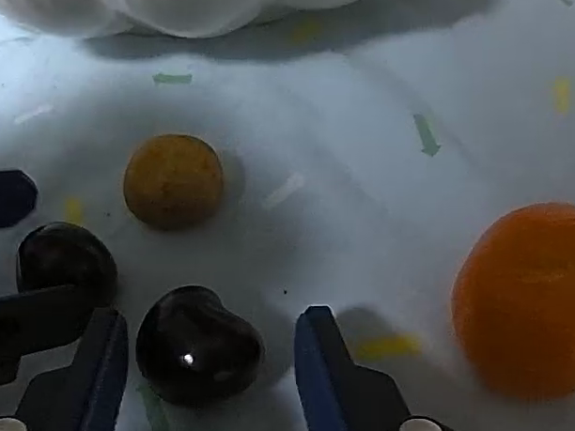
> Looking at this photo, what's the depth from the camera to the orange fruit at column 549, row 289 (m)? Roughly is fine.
I'd say 0.10 metres.
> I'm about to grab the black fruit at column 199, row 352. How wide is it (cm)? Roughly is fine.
It measures about 3 centimetres.
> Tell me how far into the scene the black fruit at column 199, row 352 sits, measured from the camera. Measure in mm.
It's roughly 117 millimetres from the lens.
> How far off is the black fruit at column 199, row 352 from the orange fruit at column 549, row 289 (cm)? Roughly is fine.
My estimate is 7 centimetres.
